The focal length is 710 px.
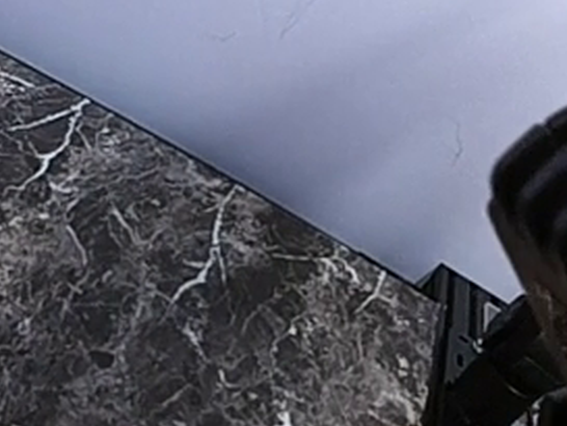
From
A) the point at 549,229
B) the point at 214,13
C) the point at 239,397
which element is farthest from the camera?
the point at 214,13

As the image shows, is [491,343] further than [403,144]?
No

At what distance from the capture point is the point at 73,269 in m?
0.503

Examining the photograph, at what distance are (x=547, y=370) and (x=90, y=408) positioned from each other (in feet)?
1.058

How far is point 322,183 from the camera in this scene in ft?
2.510

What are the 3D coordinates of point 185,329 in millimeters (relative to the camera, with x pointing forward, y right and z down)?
(510, -70, 84)

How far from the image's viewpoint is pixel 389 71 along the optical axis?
694 mm

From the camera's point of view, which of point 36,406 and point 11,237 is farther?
point 11,237

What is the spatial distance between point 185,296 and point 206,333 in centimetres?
3.7

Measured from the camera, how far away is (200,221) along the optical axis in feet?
2.051

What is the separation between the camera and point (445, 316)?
0.698 metres

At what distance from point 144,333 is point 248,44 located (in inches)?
13.82

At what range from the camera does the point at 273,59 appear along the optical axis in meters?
0.719

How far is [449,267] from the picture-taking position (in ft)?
2.533

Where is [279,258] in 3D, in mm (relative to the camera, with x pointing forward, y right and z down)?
(639, -4, 41)

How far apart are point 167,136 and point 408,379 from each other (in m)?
0.381

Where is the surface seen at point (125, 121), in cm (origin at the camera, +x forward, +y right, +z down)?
(69.8, -15.6, -9.2)

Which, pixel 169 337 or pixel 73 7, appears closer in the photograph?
pixel 169 337

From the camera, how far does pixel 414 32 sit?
0.671m

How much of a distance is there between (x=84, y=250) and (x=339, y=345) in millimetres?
220

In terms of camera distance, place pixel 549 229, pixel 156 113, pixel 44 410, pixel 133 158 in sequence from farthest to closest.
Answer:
pixel 156 113, pixel 133 158, pixel 44 410, pixel 549 229

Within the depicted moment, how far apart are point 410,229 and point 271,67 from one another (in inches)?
8.88

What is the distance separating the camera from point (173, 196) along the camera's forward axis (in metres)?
0.635
